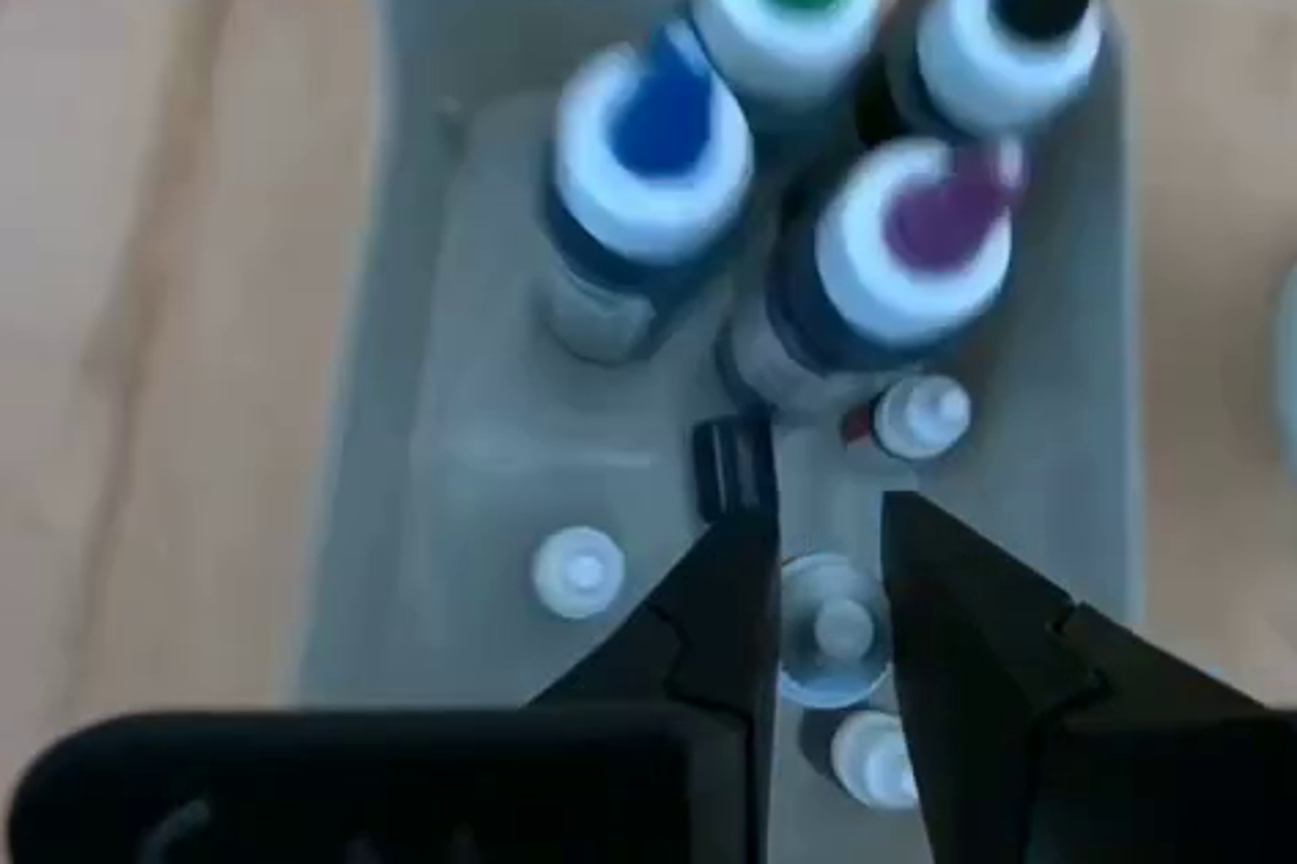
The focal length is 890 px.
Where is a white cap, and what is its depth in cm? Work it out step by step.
Pixel: (577, 563)
Edge pixels: (533, 573), (623, 573)
Size in the image = 623 − 533 = 90 px
Real size ≈ 1.9 cm
Distance = focal length × real size ÷ size in the image = 890 × 1.9 ÷ 90 = 18.8 cm
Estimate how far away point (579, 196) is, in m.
0.13
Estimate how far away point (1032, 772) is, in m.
0.06
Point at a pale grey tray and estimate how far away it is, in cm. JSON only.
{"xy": [503, 442], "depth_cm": 20.9}
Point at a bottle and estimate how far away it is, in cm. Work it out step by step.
Pixel: (643, 204)
Edge pixels: (553, 180), (737, 207)
Size in the image = √((737 − 553)² + (207 − 180)²) = 186 px
Real size ≈ 2.7 cm
Distance = focal length × real size ÷ size in the image = 890 × 2.7 ÷ 186 = 12.9 cm
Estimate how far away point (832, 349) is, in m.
0.15
